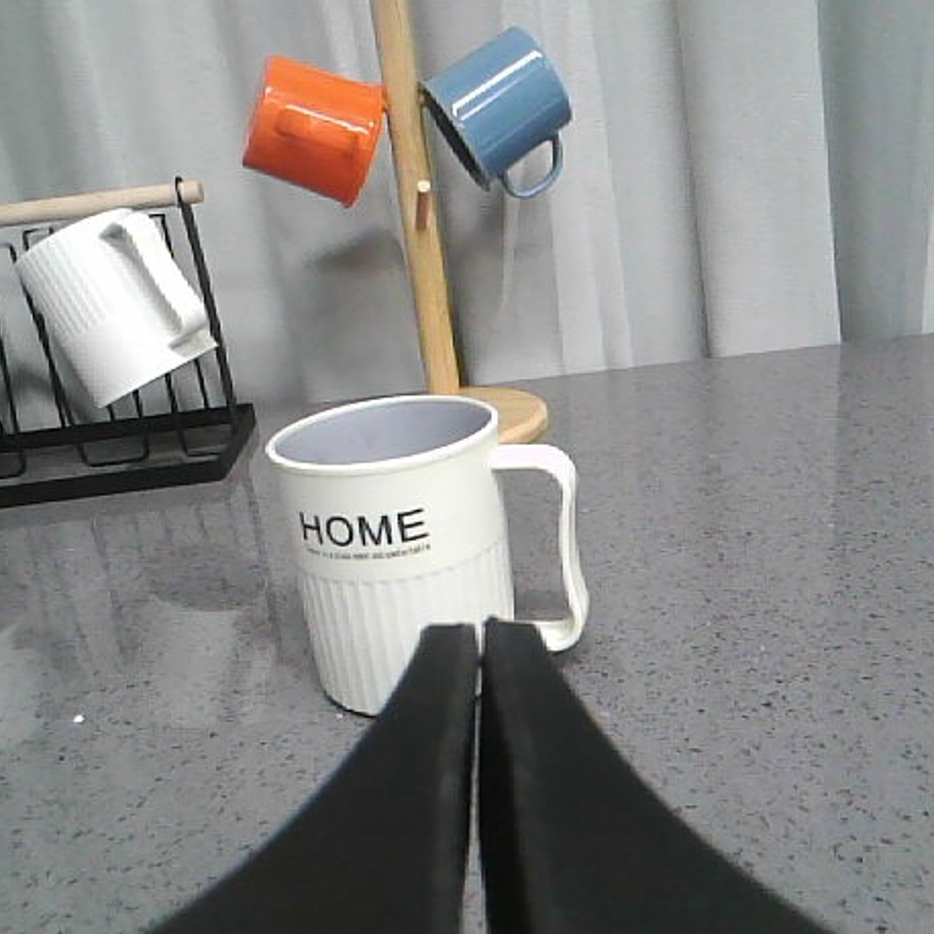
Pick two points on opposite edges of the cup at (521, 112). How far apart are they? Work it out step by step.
Physical size ≈ 7.3 cm
Opposite edges: (458, 154), (562, 86)
Apparent size = √((562 - 458)² + (154 - 86)²) = 124 px
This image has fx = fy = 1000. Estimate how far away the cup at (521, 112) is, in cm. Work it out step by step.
Depth = focal length × physical size / apparent size = 1000 × 7.3 / 124 = 58.9 cm
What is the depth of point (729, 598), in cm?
41.0
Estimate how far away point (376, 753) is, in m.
0.083
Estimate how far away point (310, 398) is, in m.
0.803
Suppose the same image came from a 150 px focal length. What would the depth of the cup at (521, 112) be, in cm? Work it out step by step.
Depth = focal length × physical size / apparent size = 150 × 7.3 / 124 = 8.8 cm
